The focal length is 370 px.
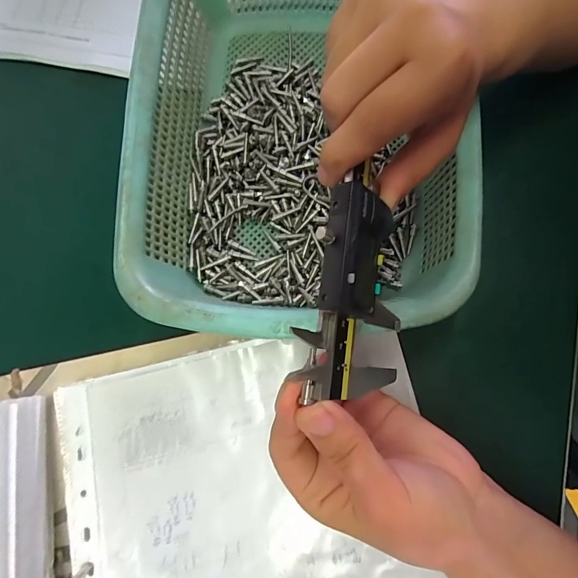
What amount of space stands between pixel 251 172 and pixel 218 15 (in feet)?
0.451

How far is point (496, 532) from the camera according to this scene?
163 mm

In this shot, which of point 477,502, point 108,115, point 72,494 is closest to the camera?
point 477,502

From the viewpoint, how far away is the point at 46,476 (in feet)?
0.947

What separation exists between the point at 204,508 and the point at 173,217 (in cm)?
20.1

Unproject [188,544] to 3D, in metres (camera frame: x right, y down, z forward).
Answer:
(-0.063, 0.165, 0.252)

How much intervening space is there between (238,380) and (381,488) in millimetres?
141

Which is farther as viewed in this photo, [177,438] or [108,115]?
[108,115]

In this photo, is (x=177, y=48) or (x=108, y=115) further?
(x=108, y=115)

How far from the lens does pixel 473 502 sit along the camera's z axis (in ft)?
0.538

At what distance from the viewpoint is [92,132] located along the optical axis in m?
0.479

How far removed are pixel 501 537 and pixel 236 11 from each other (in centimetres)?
41.1

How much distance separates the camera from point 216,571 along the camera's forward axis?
0.246 meters

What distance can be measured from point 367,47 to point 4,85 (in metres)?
0.456

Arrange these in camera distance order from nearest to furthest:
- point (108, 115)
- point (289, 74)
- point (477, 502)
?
point (477, 502)
point (289, 74)
point (108, 115)

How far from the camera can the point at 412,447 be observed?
185 mm

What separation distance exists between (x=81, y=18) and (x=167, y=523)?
0.433 m

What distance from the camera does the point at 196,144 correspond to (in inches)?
11.87

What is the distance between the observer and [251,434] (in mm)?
259

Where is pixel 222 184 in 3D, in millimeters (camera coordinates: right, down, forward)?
(-49, -82, 298)

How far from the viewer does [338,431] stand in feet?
0.500

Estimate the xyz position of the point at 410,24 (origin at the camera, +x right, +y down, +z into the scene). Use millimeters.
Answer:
(49, -105, 142)

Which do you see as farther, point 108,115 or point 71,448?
point 108,115
